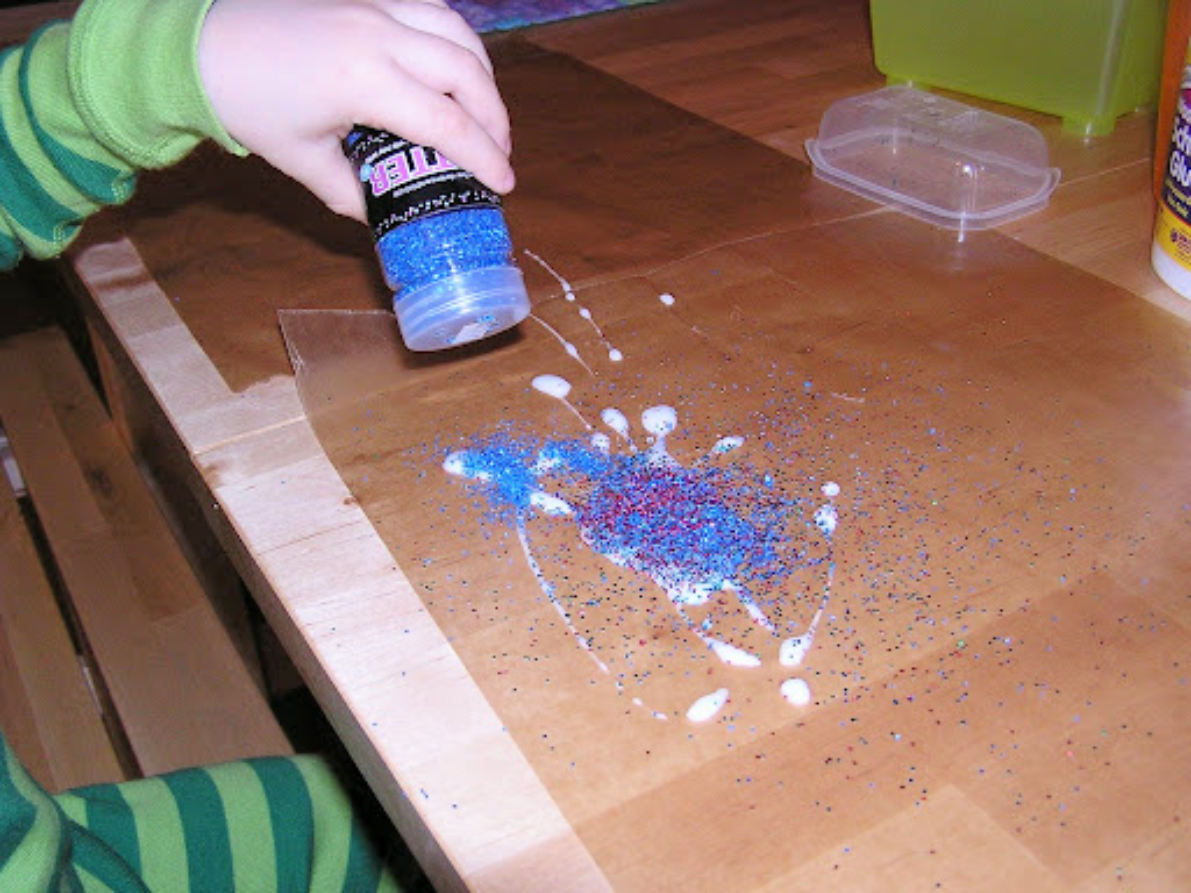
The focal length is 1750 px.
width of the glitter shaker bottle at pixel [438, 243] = 4 cm.
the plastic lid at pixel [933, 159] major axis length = 11 cm.
